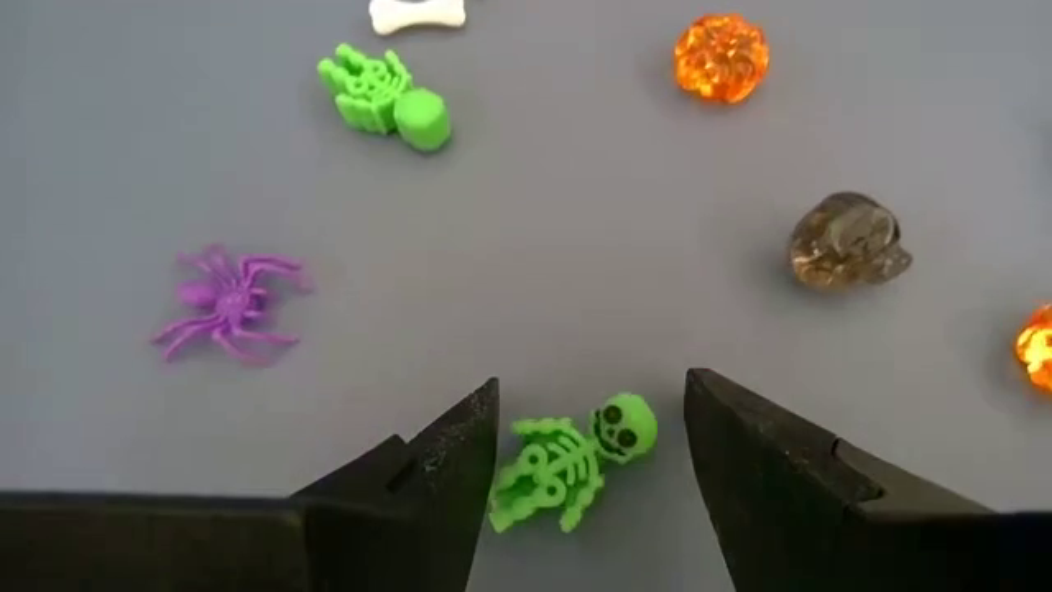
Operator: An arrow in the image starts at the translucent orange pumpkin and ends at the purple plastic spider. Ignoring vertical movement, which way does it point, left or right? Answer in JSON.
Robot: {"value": "left"}
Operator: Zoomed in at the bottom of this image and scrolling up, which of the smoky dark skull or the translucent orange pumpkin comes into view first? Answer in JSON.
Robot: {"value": "the smoky dark skull"}
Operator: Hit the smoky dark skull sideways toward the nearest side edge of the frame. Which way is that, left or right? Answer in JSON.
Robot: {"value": "right"}
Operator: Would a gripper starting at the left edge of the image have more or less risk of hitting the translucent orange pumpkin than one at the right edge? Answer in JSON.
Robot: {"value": "less"}
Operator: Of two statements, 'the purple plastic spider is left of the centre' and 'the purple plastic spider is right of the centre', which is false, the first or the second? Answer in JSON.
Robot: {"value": "the second"}
